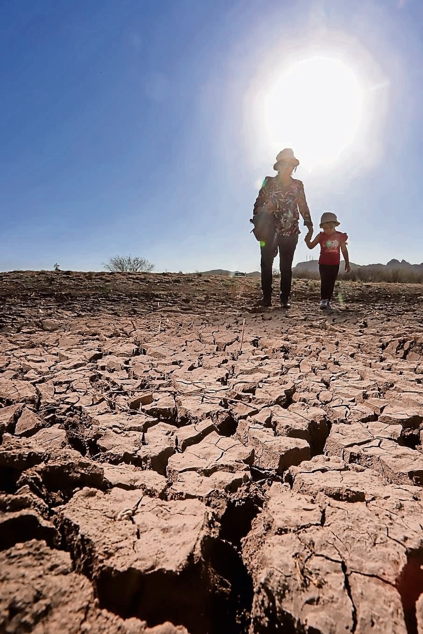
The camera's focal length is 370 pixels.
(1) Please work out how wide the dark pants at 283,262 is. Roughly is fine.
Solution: 0.3 metres.
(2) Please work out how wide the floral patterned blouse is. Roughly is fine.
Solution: 0.6 metres.
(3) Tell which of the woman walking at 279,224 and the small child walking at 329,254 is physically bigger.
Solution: The woman walking.
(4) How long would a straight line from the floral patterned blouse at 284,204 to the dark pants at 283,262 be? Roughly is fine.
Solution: 0.6 metres.
